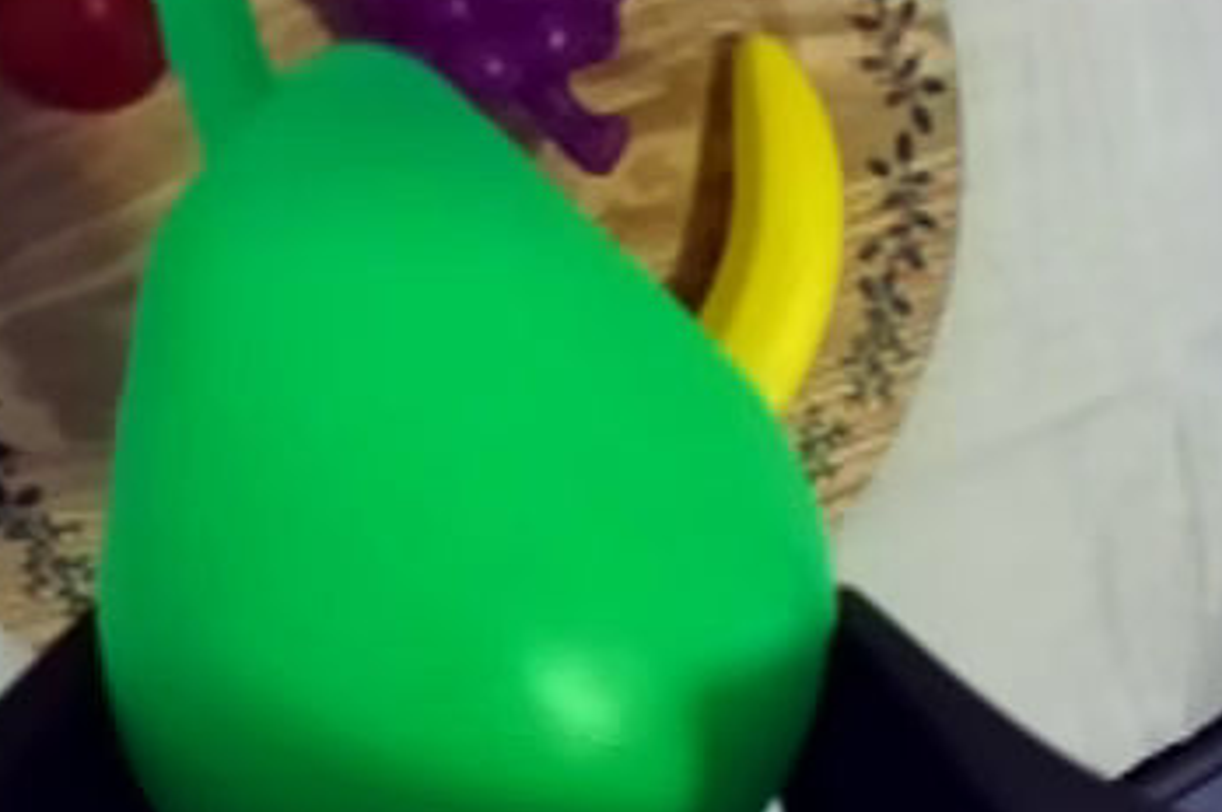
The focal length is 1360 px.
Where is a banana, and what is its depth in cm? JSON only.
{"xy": [765, 309], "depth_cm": 36.0}
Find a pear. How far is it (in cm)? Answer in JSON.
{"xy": [470, 600], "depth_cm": 10.6}
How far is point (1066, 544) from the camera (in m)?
0.441
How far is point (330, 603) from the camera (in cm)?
10.7
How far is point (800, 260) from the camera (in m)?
0.360
